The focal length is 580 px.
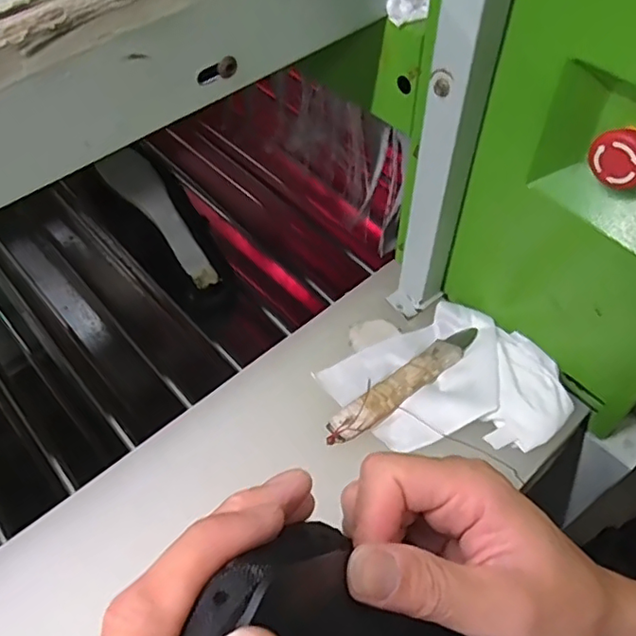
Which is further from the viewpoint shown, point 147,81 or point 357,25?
point 357,25

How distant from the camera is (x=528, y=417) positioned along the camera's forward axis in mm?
471

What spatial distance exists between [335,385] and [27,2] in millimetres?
354

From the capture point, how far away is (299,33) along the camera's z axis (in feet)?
1.243

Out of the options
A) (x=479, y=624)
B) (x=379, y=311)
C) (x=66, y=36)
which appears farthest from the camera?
(x=379, y=311)

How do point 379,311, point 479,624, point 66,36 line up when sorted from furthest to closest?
point 379,311
point 66,36
point 479,624

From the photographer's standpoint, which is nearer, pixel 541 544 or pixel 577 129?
pixel 541 544

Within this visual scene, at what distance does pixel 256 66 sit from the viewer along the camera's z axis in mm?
370

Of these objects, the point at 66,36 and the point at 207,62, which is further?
the point at 207,62

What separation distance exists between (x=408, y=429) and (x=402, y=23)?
31.3 cm

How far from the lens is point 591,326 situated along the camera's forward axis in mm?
453

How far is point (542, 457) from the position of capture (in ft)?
1.529

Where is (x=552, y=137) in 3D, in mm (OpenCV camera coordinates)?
(171, -132, 422)

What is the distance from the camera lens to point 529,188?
16.50 inches

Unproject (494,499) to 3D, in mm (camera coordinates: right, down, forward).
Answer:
(74, 76, 242)

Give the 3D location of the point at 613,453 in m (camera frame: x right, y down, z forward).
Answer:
(0.263, 0.121, 0.513)

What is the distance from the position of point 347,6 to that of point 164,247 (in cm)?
33.3

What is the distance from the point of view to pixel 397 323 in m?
0.553

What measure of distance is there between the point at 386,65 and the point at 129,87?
215 mm

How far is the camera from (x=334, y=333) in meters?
0.552

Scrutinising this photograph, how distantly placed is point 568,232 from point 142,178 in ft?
1.460

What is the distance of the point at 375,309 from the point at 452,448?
0.523 feet

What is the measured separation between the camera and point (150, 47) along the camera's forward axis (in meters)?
0.312
